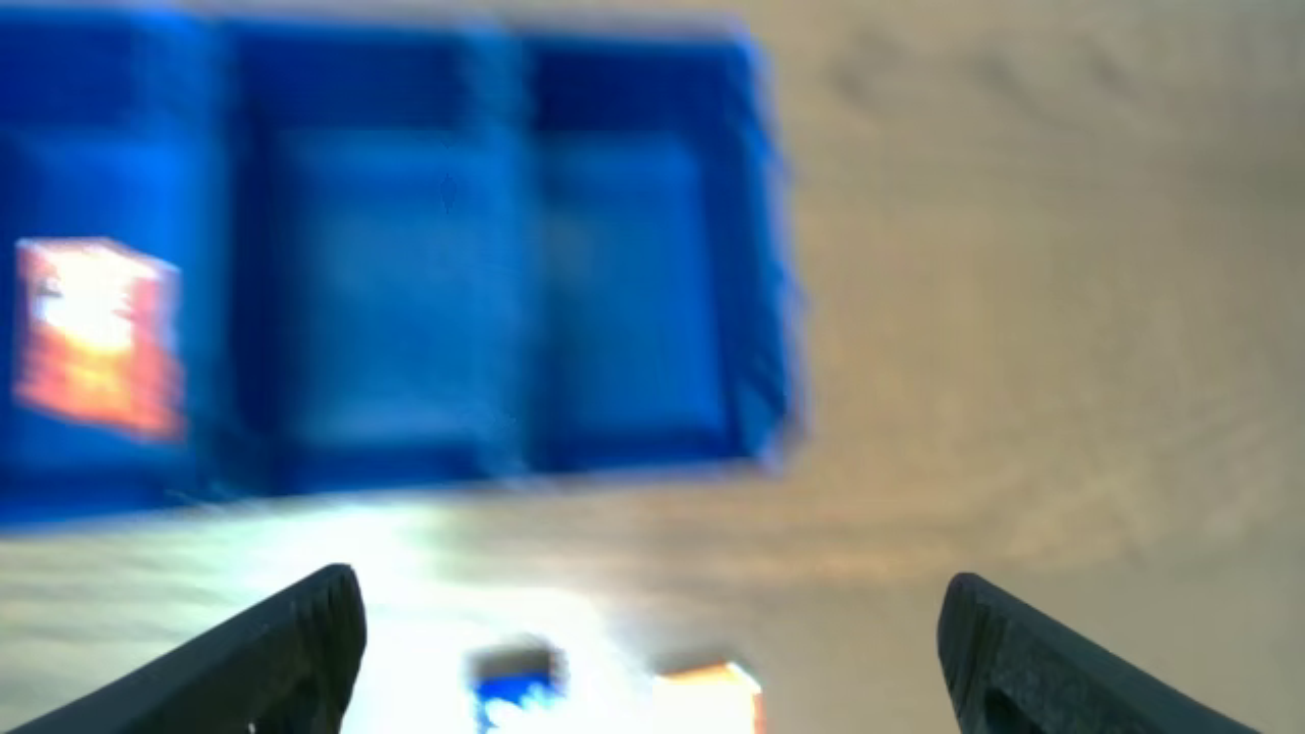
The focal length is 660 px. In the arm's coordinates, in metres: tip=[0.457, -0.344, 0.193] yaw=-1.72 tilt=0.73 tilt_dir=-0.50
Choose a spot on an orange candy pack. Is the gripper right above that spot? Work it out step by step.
Orange candy pack: at (92, 337)
Where the gripper would land: (530, 538)
Gap right in the image ~ -0.169 m
Gap up in the image ~ 0.071 m
Image right, in the arm's axes = (cos(yaw), sin(yaw)) = (cos(-1.72), sin(-1.72)) = (-0.149, -0.989)
Image up, in the arm's axes = (-sin(yaw), cos(yaw)) = (0.989, -0.149)
Move = gap right * image right + gap up * image up = -0.169 * (-0.149, -0.989) + 0.071 * (0.989, -0.149) = (0.095, 0.157) m
Target = tip + move = (0.457, -0.344) + (0.095, 0.157) = (0.552, -0.187) m
Length of the move = sqrt(0.095**2 + 0.157**2) = 0.184 m
Lined up (within 0.02 m)? 0.184 >= 0.02, so no
